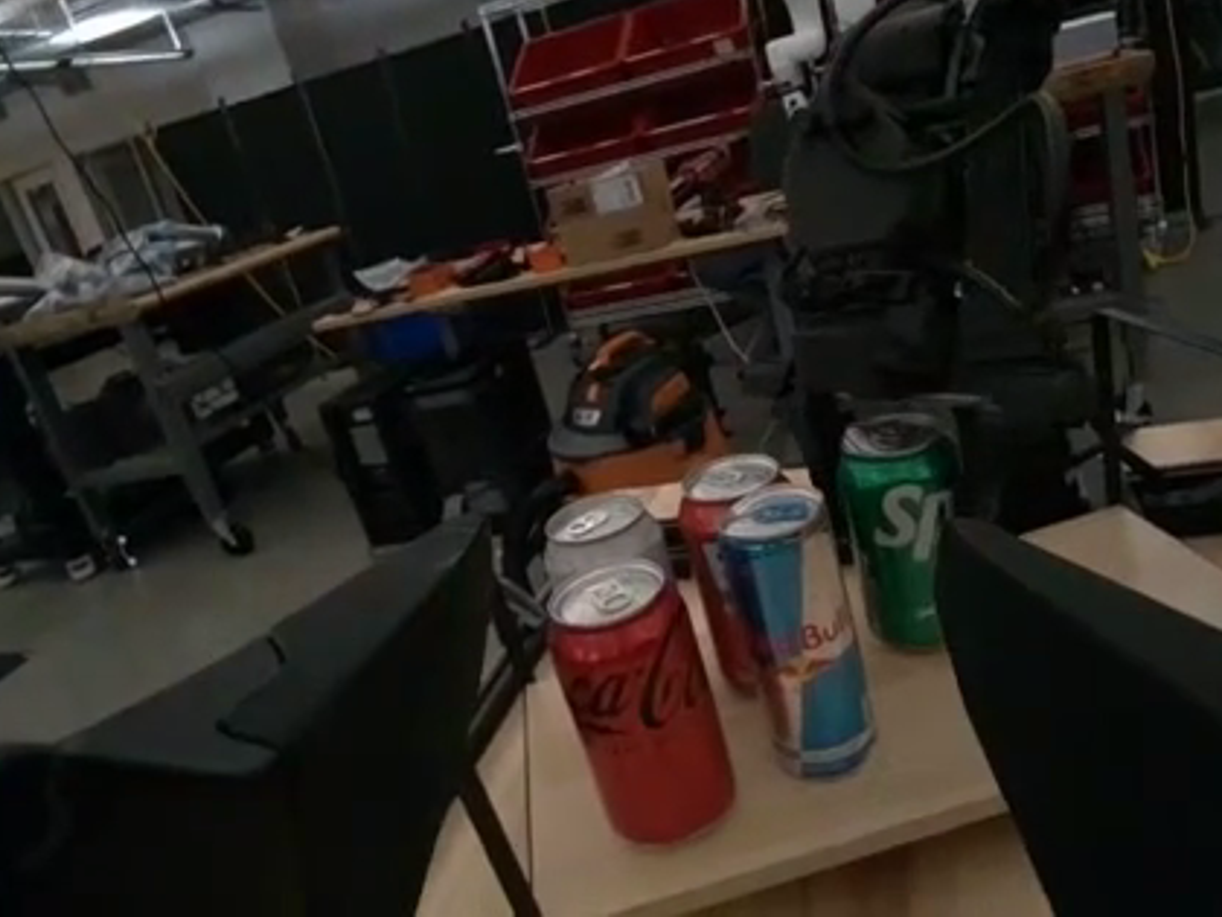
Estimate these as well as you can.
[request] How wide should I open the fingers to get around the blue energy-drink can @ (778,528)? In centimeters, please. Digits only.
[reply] 4.4
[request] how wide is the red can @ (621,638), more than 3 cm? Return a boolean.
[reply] true
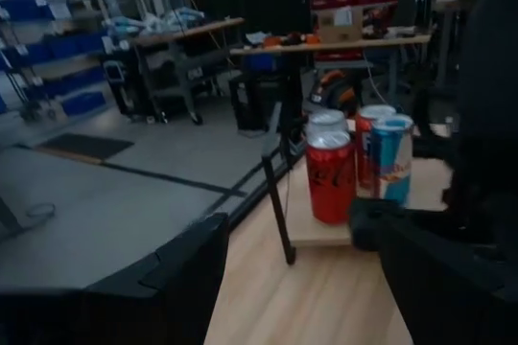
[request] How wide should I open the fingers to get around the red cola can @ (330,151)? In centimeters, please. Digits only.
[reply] 6.1
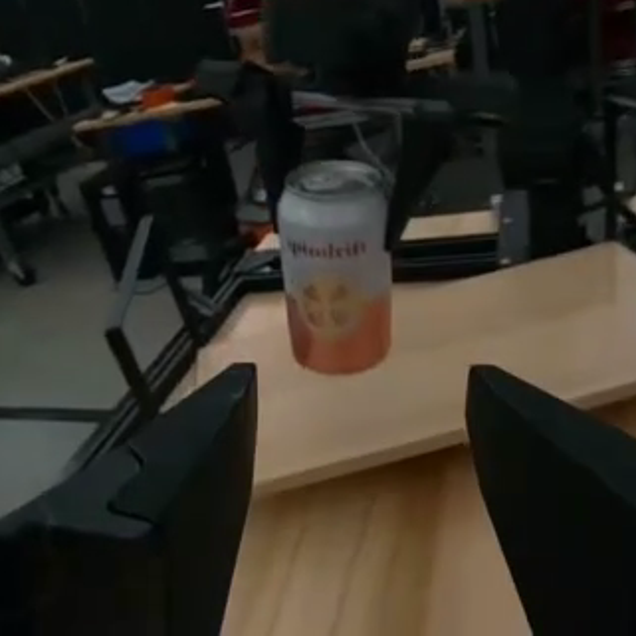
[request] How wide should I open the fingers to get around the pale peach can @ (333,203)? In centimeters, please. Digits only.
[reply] 6.3
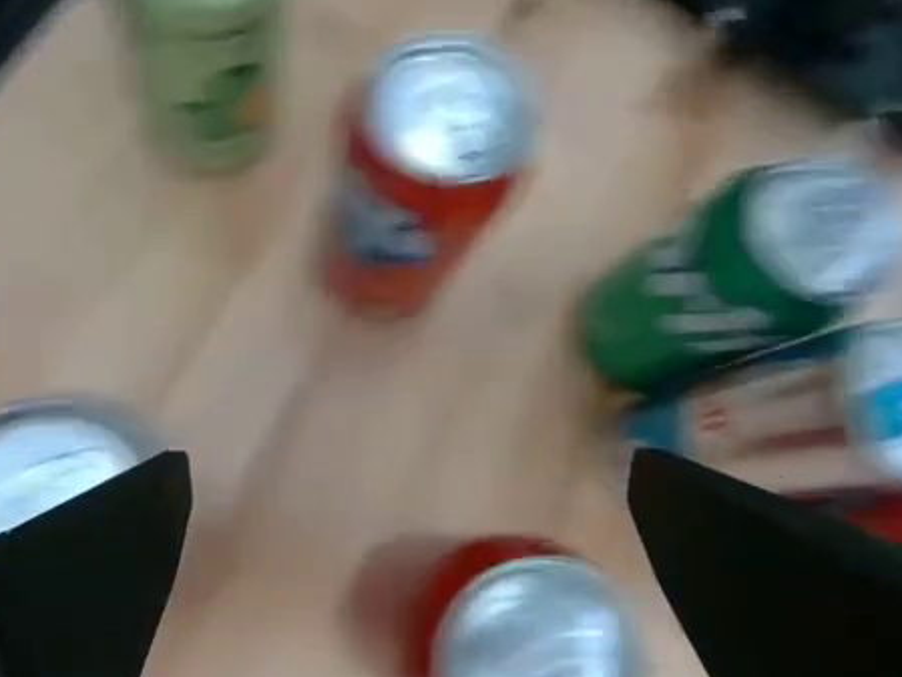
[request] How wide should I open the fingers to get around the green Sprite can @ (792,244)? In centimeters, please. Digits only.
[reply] 5.3
